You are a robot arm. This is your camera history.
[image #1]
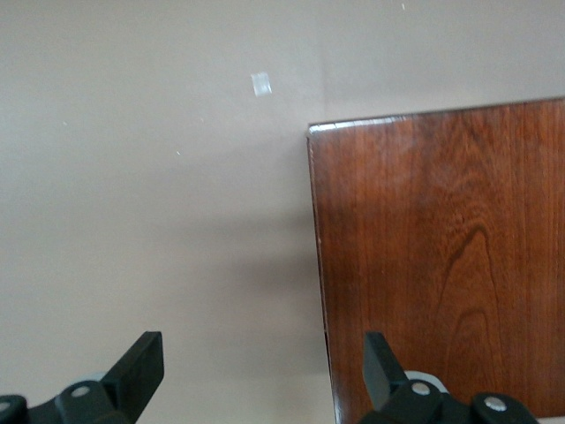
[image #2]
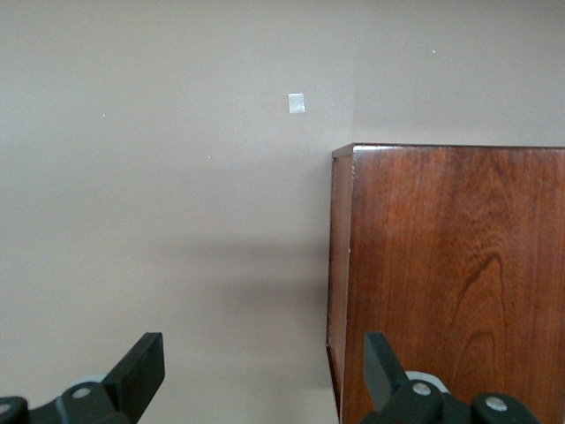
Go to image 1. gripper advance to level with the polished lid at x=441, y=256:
178 mm.
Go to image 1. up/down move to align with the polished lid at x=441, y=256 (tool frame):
6 mm up.
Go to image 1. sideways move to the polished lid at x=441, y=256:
166 mm right.
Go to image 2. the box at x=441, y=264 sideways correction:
178 mm right.
